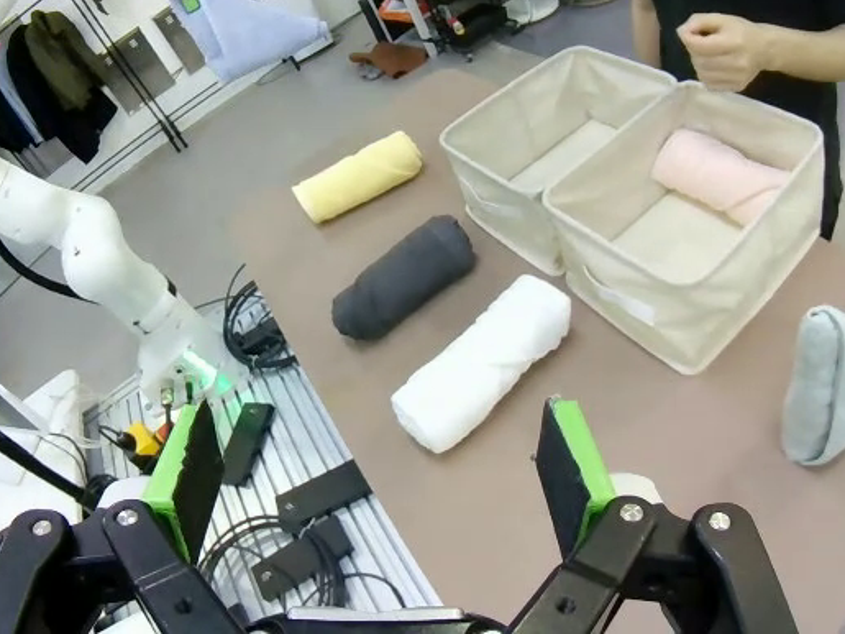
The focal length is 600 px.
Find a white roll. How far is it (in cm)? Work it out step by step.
Position in the image: (440, 404)
Edge pixels: (411, 435), (556, 290)
Apparent size = √((556 - 411)² + (435 - 290)²) = 205 px
Real size ≈ 21.9 cm
Depth = focal length × real size / apparent size = 600 × 21.9 / 205 = 64.1 cm
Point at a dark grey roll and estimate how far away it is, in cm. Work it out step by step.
Position in the image: (433, 257)
Edge pixels: (337, 329), (464, 234)
Apparent size = √((464 - 337)² + (329 - 234)²) = 159 px
Real size ≈ 20.7 cm
Depth = focal length × real size / apparent size = 600 × 20.7 / 159 = 78.1 cm
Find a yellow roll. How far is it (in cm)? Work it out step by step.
Position in the image: (386, 165)
Edge pixels: (303, 208), (416, 148)
Apparent size = √((416 - 303)² + (208 - 148)²) = 128 px
Real size ≈ 21.1 cm
Depth = focal length × real size / apparent size = 600 × 21.1 / 128 = 98.9 cm
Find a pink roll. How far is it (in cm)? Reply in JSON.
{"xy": [696, 165], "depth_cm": 65.8}
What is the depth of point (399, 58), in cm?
342.2
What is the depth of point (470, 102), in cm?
111.6
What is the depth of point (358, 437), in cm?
68.5
